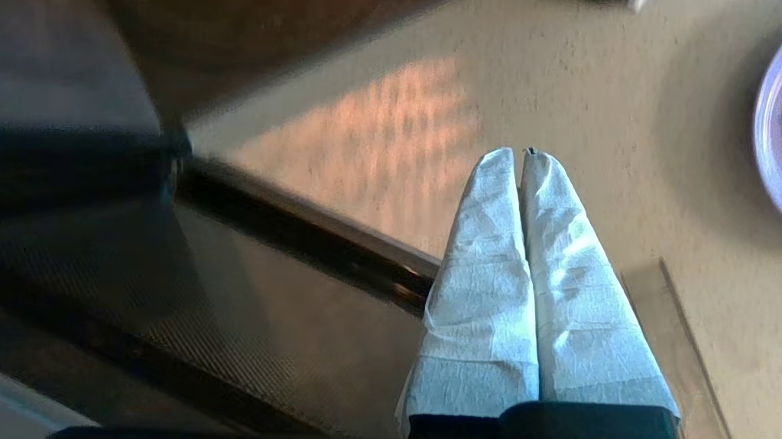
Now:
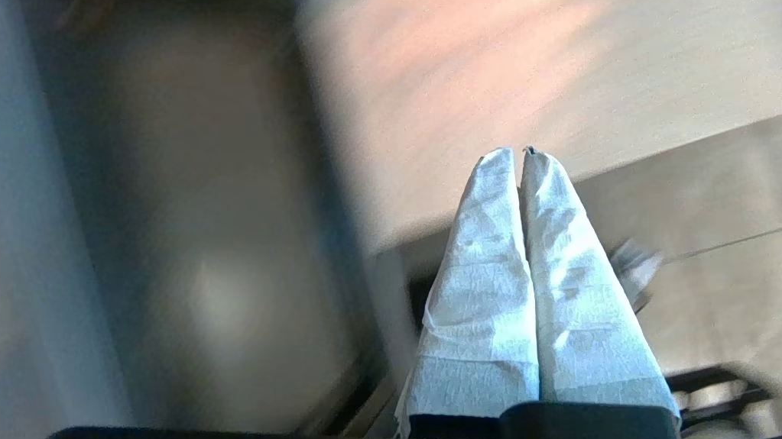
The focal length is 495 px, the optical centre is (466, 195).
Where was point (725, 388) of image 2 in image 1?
out of view
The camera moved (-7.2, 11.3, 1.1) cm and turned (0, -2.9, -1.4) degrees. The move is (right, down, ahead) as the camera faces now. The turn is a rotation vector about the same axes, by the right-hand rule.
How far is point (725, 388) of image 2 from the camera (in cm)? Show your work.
Same point in image 1: out of view, so can't triangulate
Depth by eye ≈ 41.0 cm
